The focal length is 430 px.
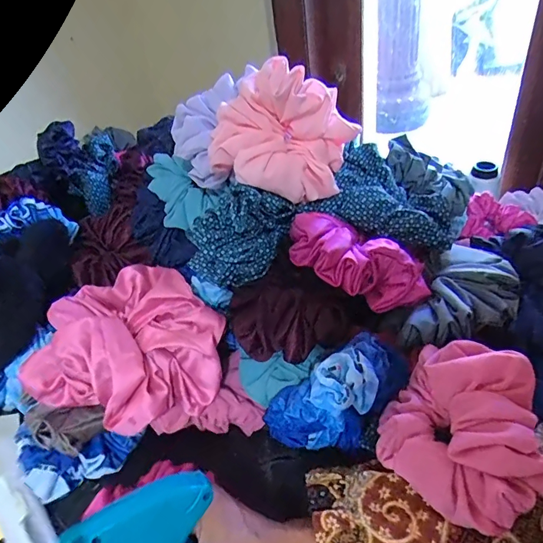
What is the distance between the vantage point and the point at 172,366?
0.374 metres

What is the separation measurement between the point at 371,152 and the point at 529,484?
0.997 ft

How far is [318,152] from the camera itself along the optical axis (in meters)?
0.392

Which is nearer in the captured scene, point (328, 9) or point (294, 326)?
point (294, 326)

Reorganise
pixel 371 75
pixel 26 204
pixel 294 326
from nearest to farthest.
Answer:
1. pixel 294 326
2. pixel 26 204
3. pixel 371 75

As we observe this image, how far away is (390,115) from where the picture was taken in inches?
99.51

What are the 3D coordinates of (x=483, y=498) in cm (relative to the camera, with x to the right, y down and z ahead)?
(13.2, 14.1, 27.0)

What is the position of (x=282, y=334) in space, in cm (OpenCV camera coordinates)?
(1.0, 5.3, 36.4)

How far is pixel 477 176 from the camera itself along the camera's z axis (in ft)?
2.413

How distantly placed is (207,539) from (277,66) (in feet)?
1.158

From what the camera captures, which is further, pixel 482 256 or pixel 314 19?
pixel 314 19

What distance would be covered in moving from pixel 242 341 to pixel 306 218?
0.125 m

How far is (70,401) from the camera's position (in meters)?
0.383

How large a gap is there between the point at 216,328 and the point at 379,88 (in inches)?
94.52

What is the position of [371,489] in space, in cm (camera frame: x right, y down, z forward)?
(7.3, 15.8, 31.5)

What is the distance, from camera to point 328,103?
0.378m

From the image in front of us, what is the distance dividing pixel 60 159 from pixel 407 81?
2.113 meters

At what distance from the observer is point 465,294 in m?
0.362

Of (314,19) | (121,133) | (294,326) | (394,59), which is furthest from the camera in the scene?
(394,59)

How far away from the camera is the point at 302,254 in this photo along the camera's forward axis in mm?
385

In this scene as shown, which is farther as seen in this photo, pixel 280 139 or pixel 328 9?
pixel 328 9

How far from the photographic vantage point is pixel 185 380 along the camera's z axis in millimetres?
376

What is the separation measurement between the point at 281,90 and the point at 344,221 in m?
0.135
